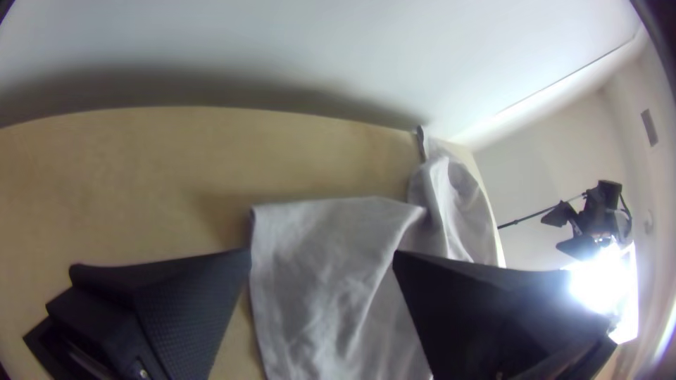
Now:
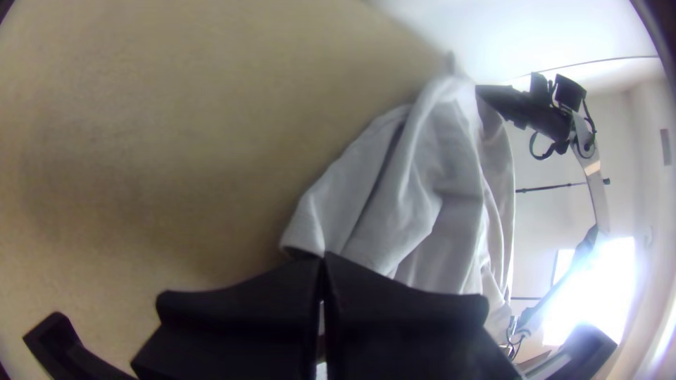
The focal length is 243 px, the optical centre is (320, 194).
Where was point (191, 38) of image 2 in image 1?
[159, 227]
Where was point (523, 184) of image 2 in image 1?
[513, 217]
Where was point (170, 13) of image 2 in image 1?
[134, 198]
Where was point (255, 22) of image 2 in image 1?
[211, 192]
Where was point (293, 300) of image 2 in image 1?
on the gripper
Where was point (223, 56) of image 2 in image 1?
[189, 241]
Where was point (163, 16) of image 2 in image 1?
[129, 203]
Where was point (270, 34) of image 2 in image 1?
[227, 202]
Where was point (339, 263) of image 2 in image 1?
on the gripper
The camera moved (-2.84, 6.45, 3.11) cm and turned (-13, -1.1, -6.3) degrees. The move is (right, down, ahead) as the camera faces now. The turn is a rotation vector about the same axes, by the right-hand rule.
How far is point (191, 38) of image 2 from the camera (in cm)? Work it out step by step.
Match in image 1: (159, 227)
Lens distortion: too large to triangulate
Estimated depth ~ 9.7 cm
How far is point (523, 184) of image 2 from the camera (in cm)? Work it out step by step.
Match in image 1: (513, 217)
Lens distortion: too large to triangulate
Estimated depth ~ 106.5 cm
